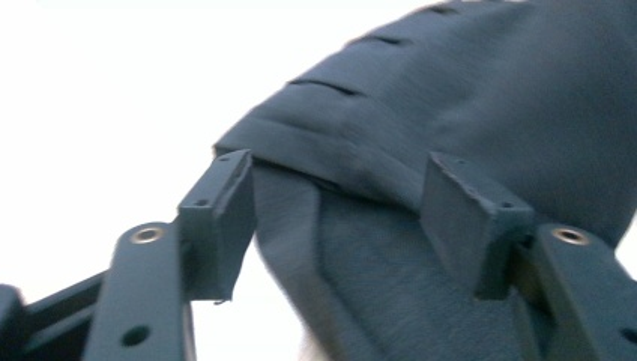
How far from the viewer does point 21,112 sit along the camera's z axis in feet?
0.911

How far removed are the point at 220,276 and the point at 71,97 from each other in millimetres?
305

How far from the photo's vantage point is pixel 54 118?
27.4 cm

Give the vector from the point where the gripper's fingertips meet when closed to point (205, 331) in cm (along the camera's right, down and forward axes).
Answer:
(-6.6, 8.6, 6.7)

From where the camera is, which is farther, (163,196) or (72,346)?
(163,196)

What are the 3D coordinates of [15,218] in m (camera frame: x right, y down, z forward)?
(-0.205, 0.026, 0.219)

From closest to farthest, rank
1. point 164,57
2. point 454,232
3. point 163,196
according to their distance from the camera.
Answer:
point 454,232 → point 163,196 → point 164,57

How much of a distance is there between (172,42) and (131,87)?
0.235 ft

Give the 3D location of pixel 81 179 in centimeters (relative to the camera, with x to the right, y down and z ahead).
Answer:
(-17.4, -0.1, 23.8)

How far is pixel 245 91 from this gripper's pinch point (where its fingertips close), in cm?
21.2

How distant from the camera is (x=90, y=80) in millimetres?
302

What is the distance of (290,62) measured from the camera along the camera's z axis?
31.5 cm

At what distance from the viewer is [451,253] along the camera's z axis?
0.088 meters

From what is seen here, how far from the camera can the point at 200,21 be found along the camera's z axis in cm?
35.3

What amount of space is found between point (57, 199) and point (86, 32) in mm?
217

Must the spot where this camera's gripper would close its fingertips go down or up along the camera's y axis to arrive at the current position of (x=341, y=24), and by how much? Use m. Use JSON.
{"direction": "up", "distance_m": 0.162}

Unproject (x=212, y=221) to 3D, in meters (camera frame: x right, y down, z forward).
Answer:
(-0.024, 0.009, 0.074)

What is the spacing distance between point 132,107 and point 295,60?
5.97 inches

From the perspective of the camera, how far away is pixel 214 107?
28.1 centimetres

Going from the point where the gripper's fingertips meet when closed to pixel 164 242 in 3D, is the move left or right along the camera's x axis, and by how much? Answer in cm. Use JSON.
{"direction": "left", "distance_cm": 3.7}

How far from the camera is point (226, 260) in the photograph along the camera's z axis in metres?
0.080

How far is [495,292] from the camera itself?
7.6 cm

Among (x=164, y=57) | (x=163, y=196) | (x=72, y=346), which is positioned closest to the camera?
(x=72, y=346)

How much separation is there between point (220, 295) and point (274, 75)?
259 mm

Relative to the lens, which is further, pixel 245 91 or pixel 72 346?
pixel 245 91

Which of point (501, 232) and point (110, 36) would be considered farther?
point (110, 36)
